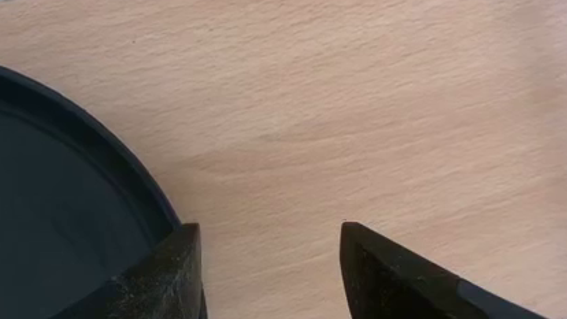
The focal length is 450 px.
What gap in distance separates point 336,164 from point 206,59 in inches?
2.54

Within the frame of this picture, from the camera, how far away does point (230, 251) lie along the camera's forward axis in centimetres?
17.2

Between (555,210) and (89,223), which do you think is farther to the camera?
(555,210)

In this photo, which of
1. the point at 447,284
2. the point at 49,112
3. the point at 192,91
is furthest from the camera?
the point at 192,91

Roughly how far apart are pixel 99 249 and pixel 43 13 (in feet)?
0.29

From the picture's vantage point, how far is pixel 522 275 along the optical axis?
0.674 feet

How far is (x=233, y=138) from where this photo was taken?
0.551ft

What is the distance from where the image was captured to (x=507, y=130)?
199 mm

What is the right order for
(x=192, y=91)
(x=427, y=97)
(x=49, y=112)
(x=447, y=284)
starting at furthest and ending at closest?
(x=427, y=97) > (x=192, y=91) > (x=49, y=112) > (x=447, y=284)

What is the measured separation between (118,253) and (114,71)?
0.07 m

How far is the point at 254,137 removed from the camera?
17.0 centimetres

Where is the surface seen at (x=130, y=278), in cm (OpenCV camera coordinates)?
(-2.5, 2.0, 7.1)

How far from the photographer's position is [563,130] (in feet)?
0.67

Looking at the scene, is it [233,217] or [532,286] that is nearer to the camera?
[233,217]

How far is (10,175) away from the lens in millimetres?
147

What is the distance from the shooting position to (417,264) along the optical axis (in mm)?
83

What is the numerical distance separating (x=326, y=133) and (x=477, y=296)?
0.360 ft

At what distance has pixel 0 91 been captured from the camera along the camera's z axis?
0.14m

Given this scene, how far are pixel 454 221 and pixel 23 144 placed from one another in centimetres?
17.2

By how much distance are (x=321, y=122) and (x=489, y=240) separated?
92 millimetres

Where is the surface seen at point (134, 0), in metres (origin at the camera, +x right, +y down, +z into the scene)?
(-0.055, -0.059, 0.159)

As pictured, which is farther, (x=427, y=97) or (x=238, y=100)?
(x=427, y=97)

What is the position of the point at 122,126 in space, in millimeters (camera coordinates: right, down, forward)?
(-60, -12, 161)
